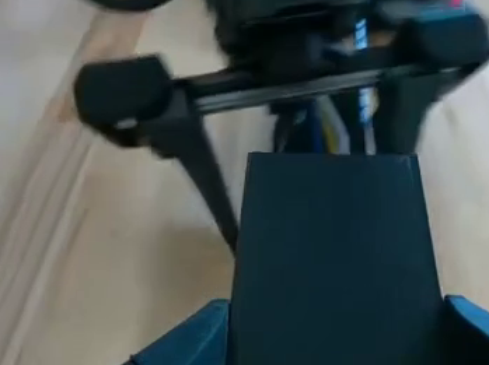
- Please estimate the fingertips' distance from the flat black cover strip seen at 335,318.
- 14 mm.
